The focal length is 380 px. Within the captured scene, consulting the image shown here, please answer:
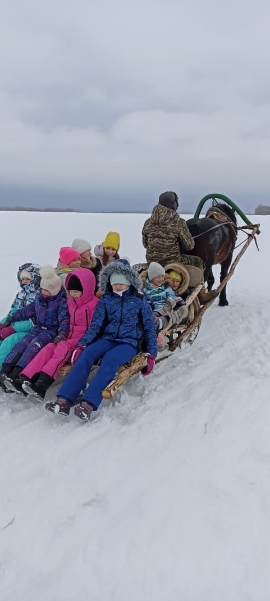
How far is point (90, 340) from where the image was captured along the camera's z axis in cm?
358

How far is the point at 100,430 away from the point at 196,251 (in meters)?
3.66

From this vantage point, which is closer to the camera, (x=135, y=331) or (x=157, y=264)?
(x=135, y=331)

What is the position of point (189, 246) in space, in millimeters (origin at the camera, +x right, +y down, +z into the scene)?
(738, -726, 5190)

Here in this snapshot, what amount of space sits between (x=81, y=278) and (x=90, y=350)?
0.75 m

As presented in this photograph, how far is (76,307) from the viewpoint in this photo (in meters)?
3.90

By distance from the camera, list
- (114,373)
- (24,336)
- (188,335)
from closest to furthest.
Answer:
(114,373)
(24,336)
(188,335)

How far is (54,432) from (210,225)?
4.22m

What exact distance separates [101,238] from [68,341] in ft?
46.6

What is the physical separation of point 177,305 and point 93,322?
1236 mm

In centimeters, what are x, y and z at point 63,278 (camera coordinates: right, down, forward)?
(-80, -25, 433)

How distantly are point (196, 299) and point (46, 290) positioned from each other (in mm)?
1948

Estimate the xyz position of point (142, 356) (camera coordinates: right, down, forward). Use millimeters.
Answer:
(69, 535, 3647)

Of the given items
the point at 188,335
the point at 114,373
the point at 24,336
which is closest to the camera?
the point at 114,373

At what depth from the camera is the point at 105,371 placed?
129 inches

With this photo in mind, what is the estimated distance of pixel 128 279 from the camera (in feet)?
12.0

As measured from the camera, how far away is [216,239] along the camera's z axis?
6195 millimetres

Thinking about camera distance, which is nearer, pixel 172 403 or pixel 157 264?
pixel 172 403

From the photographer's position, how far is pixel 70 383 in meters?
3.26

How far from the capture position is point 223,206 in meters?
7.04

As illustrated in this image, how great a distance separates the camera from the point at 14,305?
4.38m

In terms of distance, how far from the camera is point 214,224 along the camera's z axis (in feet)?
20.4

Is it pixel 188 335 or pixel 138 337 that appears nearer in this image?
pixel 138 337
